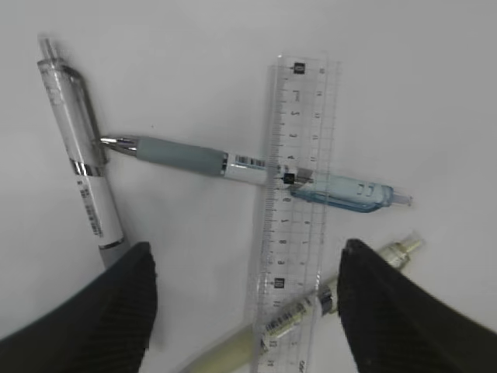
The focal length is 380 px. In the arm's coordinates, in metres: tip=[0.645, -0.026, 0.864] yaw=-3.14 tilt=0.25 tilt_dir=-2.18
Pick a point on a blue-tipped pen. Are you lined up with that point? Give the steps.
Blue-tipped pen: pixel (256, 165)
Where the gripper would land: (224, 194)
Offset right in the image ≈ 0.014 m
Offset up in the image ≈ 0.015 m
Image right, in the arm's axes = (cos(yaw), sin(yaw)) = (cos(-3.14), sin(-3.14)) = (-1.000, -0.002)
Image up, in the arm's axes = (-sin(yaw), cos(yaw)) = (0.002, -1.000)
Move = offset right × image right + offset up × image up = 0.014 × (-1.000, -0.002) + 0.015 × (0.002, -1.000) = (-0.014, -0.015) m
Target = tip + move = (0.645, -0.026) + (-0.014, -0.015) = (0.631, -0.041) m
Length of the move = √((-0.014)² + (-0.015)²) = 0.021 m
Lined up (within 0.02 m)? 0.021 ≥ 0.02, so no
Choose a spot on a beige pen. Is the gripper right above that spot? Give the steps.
Beige pen: pixel (295, 315)
Where the gripper would land: (224, 194)
Offset right in the image ≈ 0.032 m
Offset up in the image ≈ -0.058 m
Image right, in the arm's axes = (cos(yaw), sin(yaw)) = (cos(-3.14), sin(-3.14)) = (-1.000, -0.002)
Image up, in the arm's axes = (-sin(yaw), cos(yaw)) = (0.002, -1.000)
Move = offset right × image right + offset up × image up = 0.032 × (-1.000, -0.002) + (-0.058) × (0.002, -1.000) = (-0.032, 0.058) m
Target = tip + move = (0.645, -0.026) + (-0.032, 0.058) = (0.613, 0.032) m
Length of the move = √((-0.032)² + 0.058²) = 0.066 m
Lined up (within 0.02 m)? 0.066 ≥ 0.02, so no
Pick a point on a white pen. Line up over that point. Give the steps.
White pen: pixel (85, 194)
Where the gripper would land: (224, 194)
Offset right in the image ≈ -0.062 m
Offset up in the image ≈ 0.005 m
Image right, in the arm's axes = (cos(yaw), sin(yaw)) = (cos(-3.14), sin(-3.14)) = (-1.000, -0.002)
Image up, in the arm's axes = (-sin(yaw), cos(yaw)) = (0.002, -1.000)
Move = offset right × image right + offset up × image up = -0.062 × (-1.000, -0.002) + 0.005 × (0.002, -1.000) = (0.062, -0.005) m
Target = tip + move = (0.645, -0.026) + (0.062, -0.005) = (0.707, -0.031) m
Length of the move = √(0.062² + (-0.005)²) = 0.062 m
Lined up before moving (within 0.02 m)? 0.062 ≥ 0.02, so no
